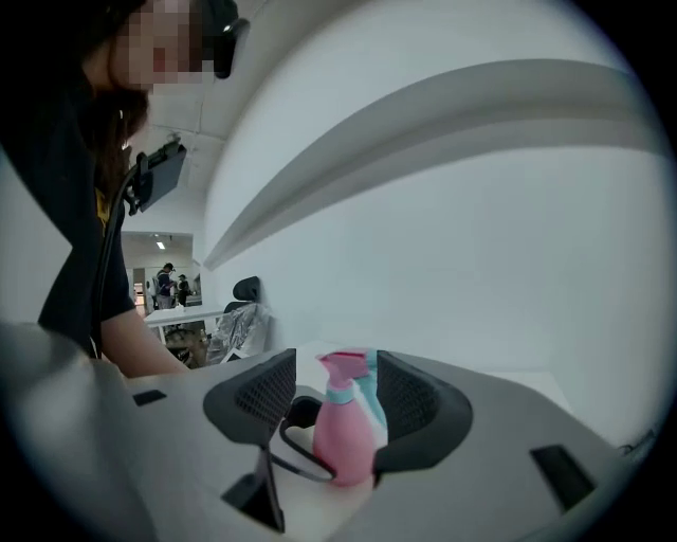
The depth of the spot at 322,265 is 65.9 cm.
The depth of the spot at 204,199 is 273.8 cm.
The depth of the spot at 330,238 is 62.4 cm.
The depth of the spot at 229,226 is 107.5 cm.
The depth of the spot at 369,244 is 51.2 cm.
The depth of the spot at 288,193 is 74.4 cm.
